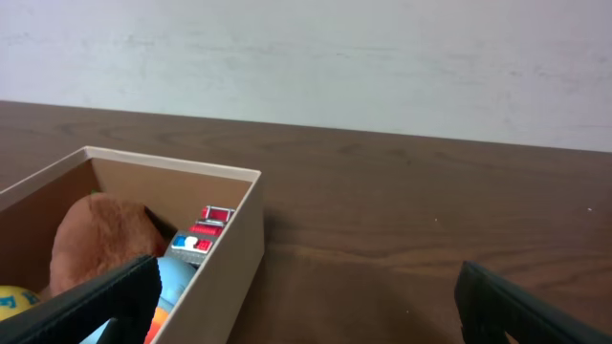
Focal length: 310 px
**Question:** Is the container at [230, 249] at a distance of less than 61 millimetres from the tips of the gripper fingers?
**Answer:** no

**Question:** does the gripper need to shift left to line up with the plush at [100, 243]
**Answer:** yes

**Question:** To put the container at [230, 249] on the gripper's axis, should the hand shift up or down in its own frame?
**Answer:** down

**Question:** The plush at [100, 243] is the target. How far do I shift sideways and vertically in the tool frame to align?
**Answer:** left: 151 millimetres, down: 73 millimetres

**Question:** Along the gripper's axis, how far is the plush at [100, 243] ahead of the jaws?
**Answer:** 112 millimetres

